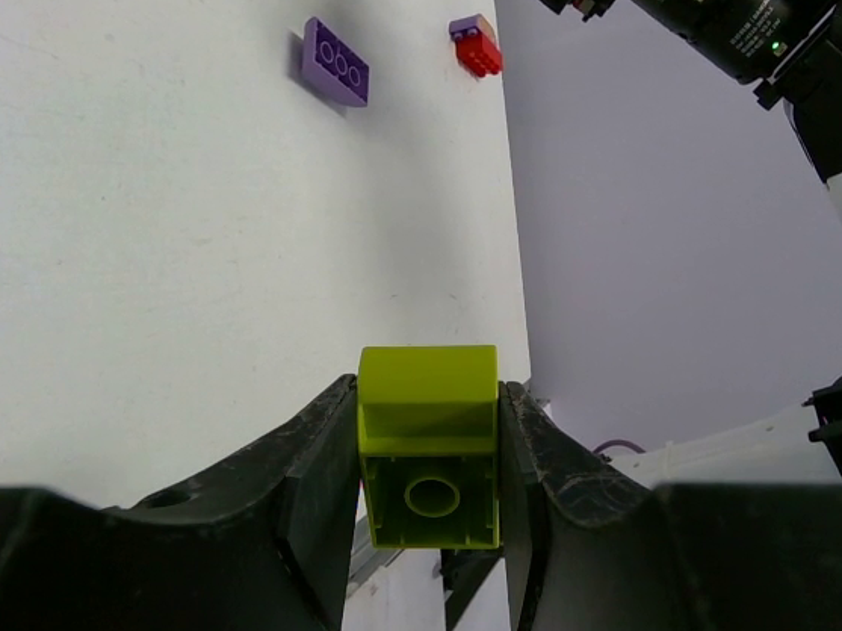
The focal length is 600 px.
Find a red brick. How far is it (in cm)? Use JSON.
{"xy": [476, 50], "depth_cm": 63.4}
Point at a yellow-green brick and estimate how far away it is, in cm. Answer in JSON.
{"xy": [427, 395], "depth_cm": 13.1}
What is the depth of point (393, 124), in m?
0.51
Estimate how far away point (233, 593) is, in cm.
6.0
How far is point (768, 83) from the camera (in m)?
0.36
